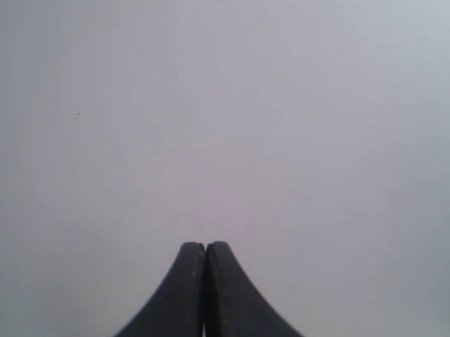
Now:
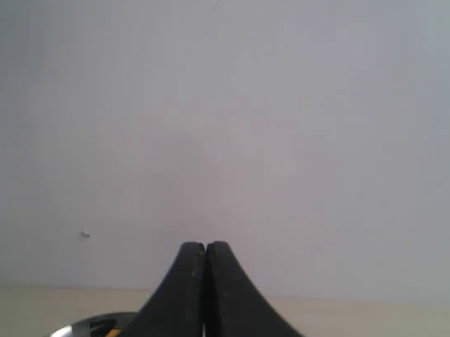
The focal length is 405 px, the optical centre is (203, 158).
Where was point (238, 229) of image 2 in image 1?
hidden
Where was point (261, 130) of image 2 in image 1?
[140, 229]
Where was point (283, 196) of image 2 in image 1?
hidden
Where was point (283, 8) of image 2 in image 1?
[143, 117]
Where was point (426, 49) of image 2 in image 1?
[267, 140]
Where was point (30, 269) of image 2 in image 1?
out of view
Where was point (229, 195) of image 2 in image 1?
[118, 301]
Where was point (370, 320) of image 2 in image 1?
out of view
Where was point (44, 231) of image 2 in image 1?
out of view
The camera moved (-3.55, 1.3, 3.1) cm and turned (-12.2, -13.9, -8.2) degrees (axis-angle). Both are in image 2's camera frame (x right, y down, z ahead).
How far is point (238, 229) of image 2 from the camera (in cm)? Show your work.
In image 1: hidden, so can't triangulate
Depth by eye ≈ 70.3 cm
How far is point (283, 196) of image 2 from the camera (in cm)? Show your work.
In image 1: hidden, so can't triangulate
Depth by eye ≈ 66.6 cm
